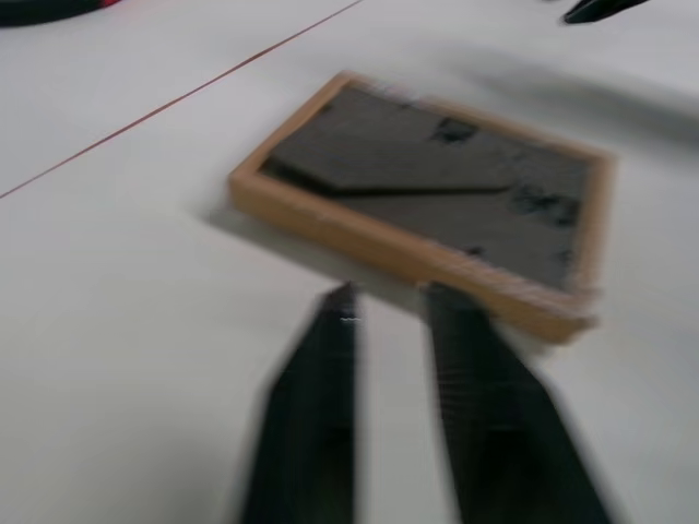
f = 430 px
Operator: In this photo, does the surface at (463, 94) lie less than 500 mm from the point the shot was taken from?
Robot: Yes.
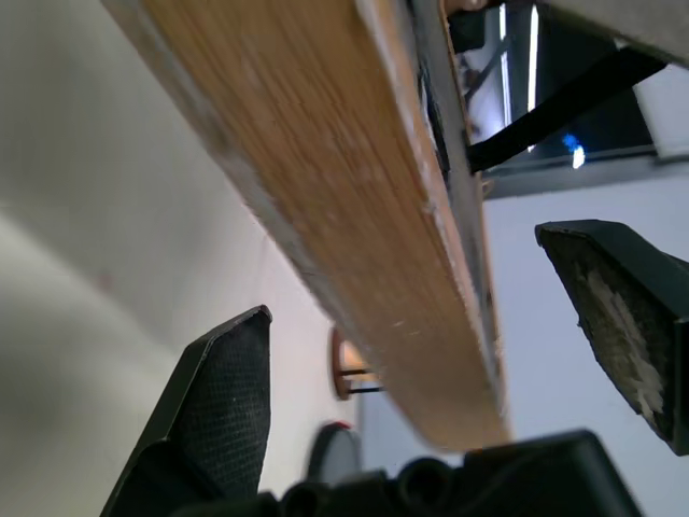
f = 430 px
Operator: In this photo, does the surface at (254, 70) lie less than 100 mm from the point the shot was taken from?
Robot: Yes.
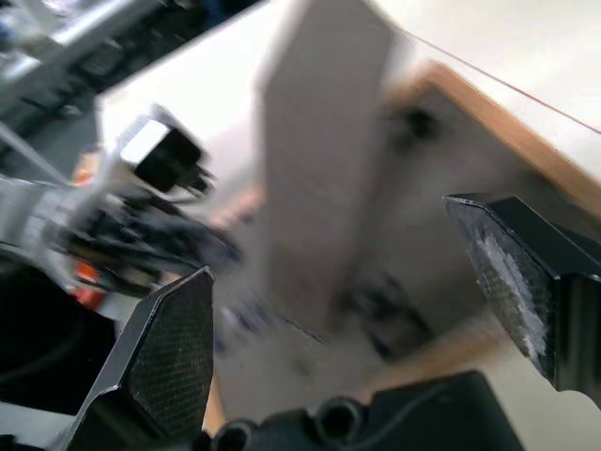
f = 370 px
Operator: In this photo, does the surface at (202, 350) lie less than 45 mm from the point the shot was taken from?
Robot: No.
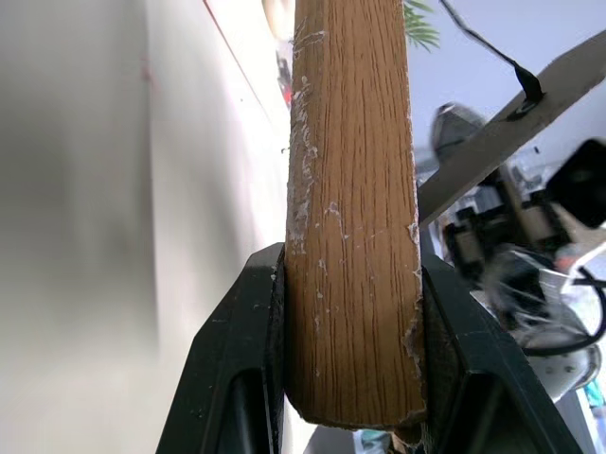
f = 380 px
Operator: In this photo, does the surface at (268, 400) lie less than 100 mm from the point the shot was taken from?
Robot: Yes.
